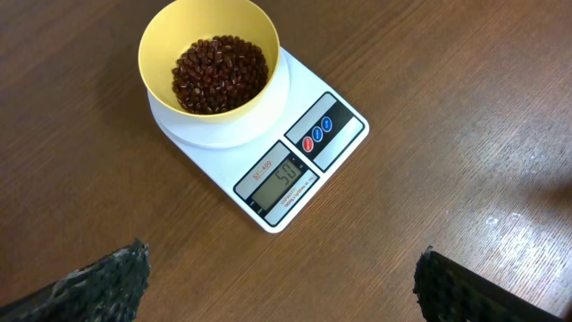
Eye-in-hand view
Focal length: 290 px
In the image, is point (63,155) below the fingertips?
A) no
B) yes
A
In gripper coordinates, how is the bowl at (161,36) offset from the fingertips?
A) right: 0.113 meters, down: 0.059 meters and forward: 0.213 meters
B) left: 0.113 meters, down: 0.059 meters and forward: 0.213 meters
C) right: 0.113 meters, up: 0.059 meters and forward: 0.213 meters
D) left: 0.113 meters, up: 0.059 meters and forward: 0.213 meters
D
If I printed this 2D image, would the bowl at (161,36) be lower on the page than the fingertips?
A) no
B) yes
A
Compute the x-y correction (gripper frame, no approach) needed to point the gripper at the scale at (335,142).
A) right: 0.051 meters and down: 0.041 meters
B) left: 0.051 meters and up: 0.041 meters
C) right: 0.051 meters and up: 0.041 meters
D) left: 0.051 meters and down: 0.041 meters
A
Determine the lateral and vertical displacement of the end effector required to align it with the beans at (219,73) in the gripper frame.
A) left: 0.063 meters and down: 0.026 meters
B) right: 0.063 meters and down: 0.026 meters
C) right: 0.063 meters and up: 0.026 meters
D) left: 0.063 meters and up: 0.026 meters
D
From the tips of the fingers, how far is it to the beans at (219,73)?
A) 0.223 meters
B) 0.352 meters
A
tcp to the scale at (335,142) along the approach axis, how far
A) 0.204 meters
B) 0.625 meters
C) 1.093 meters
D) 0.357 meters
A
